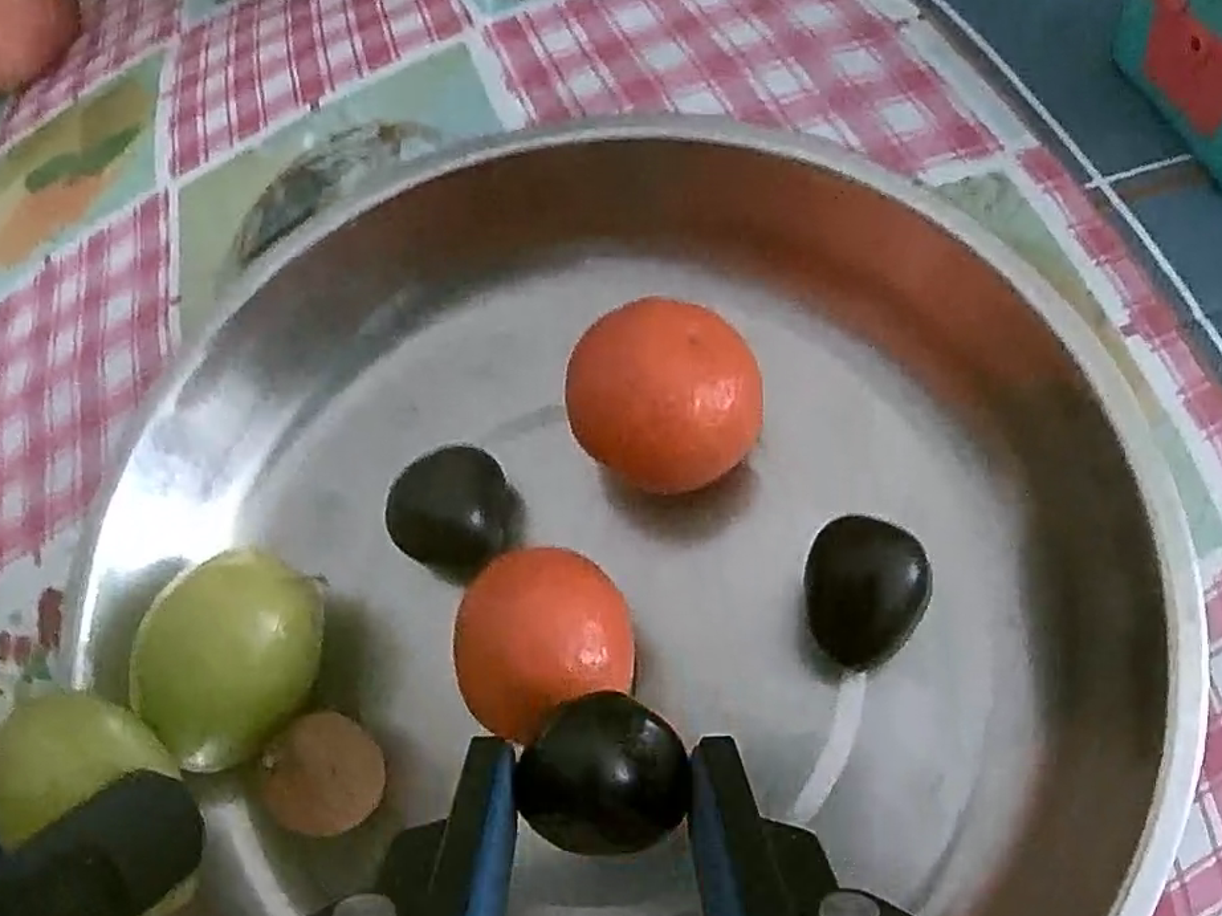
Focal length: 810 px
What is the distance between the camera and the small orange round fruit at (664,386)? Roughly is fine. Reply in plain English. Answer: Its depth is about 15 cm.
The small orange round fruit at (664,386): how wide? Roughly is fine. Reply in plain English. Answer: roughly 4 cm
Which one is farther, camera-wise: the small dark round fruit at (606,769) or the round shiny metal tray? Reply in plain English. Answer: The round shiny metal tray is farther.
